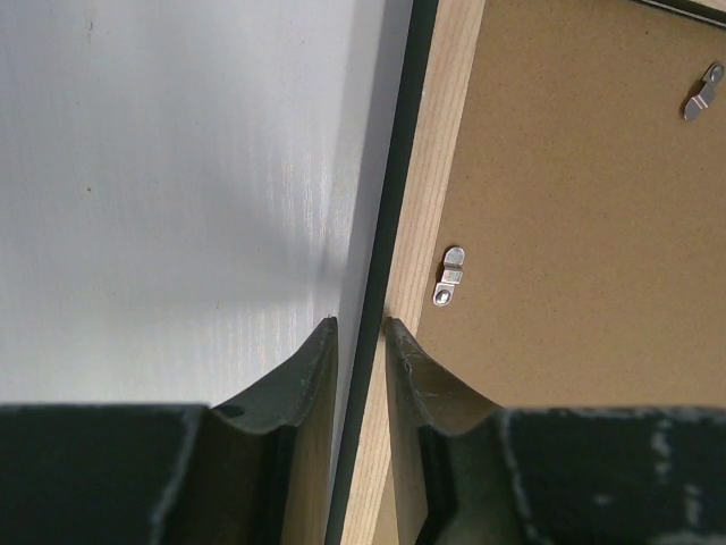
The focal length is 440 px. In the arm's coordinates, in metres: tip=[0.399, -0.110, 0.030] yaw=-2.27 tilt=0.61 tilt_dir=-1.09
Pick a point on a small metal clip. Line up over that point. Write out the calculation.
Small metal clip: pixel (452, 273)
Going straight down, the gripper lands at: (353, 315)
Gap right in the picture ≈ 0.033 m
Gap up in the picture ≈ 0.016 m
Picture right, in the arm's axes = (cos(yaw), sin(yaw)) = (cos(-2.27), sin(-2.27)) = (-0.644, -0.765)
Picture up, in the arm's axes = (-sin(yaw), cos(yaw)) = (0.765, -0.644)
Move = gap right * picture right + gap up * picture up = 0.033 * (-0.644, -0.765) + 0.016 * (0.765, -0.644) = (-0.009, -0.036) m
Goal = tip + move = (0.399, -0.110) + (-0.009, -0.036) = (0.390, -0.146) m
Length of the move = sqrt((-0.009)^2 + (-0.036)^2) = 0.037 m
Lined up to begin with (within 0.02 m)? 0.037 >= 0.02, so no
